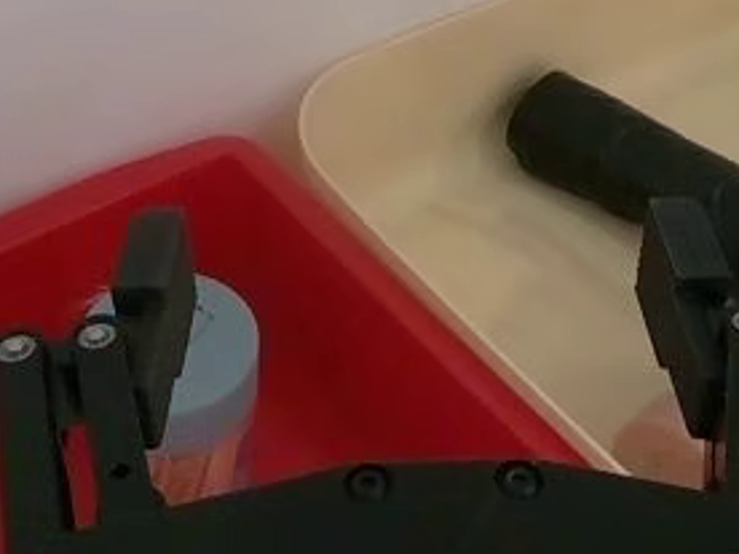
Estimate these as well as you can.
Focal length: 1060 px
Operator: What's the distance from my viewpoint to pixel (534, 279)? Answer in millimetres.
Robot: Somewhere near 469 mm.
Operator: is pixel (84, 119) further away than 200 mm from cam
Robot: yes
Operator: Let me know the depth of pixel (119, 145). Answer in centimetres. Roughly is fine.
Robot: It's about 36 cm away.
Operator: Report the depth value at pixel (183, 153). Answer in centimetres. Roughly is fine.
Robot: Roughly 38 cm from the viewpoint.
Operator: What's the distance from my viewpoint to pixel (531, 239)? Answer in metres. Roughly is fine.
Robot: Looks like 0.48 m.
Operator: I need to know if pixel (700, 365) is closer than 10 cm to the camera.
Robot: no
